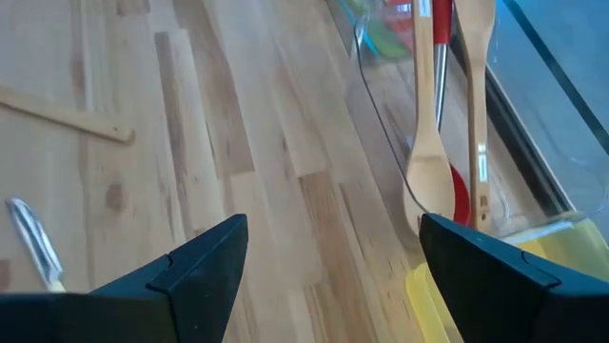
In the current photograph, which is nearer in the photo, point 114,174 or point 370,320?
point 370,320

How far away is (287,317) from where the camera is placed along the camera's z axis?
0.30m

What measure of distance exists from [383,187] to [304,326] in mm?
175

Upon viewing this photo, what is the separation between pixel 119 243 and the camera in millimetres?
315

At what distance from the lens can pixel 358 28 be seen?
45.6cm

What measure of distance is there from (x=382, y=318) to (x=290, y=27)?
15.62 inches

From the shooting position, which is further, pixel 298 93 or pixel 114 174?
pixel 298 93

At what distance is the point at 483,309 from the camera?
0.07 m

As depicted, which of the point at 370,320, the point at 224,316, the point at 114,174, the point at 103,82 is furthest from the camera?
the point at 103,82

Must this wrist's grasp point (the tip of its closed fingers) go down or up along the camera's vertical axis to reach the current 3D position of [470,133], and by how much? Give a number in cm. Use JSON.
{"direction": "up", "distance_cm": 6.1}

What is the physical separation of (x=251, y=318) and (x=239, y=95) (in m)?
0.26

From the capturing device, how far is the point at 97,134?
1.170 feet

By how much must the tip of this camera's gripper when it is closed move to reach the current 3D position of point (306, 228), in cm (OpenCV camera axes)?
(-1.3, 4.3, 23.0)

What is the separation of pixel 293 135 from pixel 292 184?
0.06 metres

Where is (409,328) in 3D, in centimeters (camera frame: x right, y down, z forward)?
(10.2, 15.8, 31.0)

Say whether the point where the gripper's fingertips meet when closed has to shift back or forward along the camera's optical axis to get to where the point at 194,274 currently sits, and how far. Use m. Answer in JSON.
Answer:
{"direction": "back", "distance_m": 0.043}

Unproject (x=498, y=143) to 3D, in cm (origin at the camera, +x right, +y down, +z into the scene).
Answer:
(24.5, -3.8, 39.7)

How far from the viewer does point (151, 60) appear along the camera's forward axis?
1.319 ft

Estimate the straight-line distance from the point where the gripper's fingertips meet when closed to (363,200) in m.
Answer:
0.25

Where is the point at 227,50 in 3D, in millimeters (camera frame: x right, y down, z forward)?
(-112, -166, 420)

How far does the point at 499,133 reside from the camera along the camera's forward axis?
1.322 ft

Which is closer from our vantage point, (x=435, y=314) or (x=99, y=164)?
(x=435, y=314)

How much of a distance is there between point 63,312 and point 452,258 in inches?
3.41

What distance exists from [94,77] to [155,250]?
0.785 ft

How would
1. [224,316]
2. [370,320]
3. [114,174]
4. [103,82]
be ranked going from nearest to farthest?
[224,316] < [370,320] < [114,174] < [103,82]

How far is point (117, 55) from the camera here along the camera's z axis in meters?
0.40

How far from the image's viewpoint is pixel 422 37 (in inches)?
12.77
